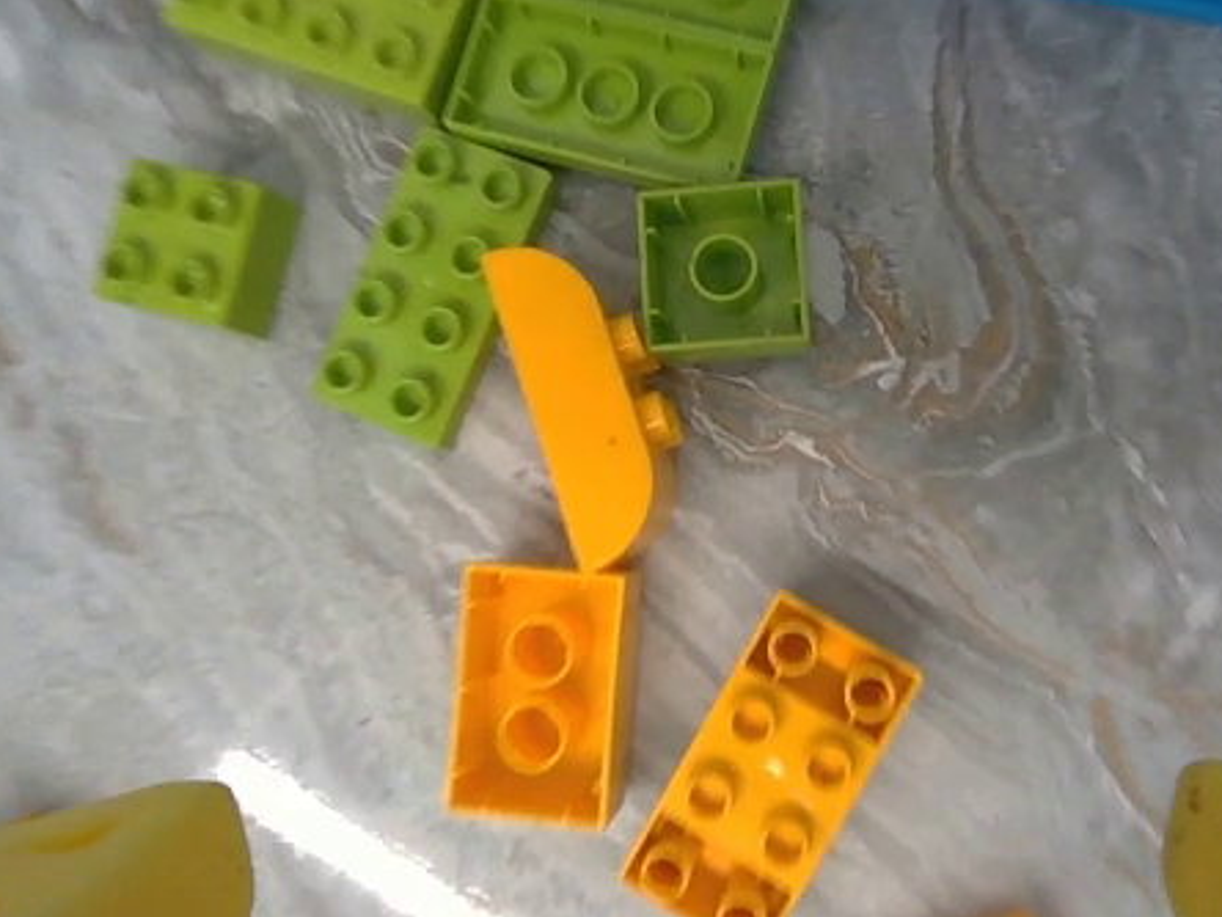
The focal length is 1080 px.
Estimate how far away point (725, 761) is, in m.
0.20
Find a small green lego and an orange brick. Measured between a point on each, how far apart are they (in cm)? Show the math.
Small green lego: pixel (199, 249), depth ≈ 22.5 cm
Orange brick: pixel (546, 648), depth ≈ 20.9 cm
Gap in the image plane ≈ 11.0 cm
Depth gap = 22.5 − 20.9 = 1.6 cm
Straight-line distance = √(gap in the image plane² + depth gap²) = √(11.0² + 1.6²) = 11.1 cm
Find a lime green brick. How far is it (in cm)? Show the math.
Position in the image: (405, 356)
Edges: (378, 422), (490, 152)
Size in pixels = √((490 − 378)² + (422 − 152)²) = 292 px
Actual size ≈ 6.2 cm
Depth = focal length × actual size ÷ size in pixels = 1080 × 6.2 ÷ 292 = 22.9 cm
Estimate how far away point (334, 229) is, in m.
0.24
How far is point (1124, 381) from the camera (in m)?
0.22
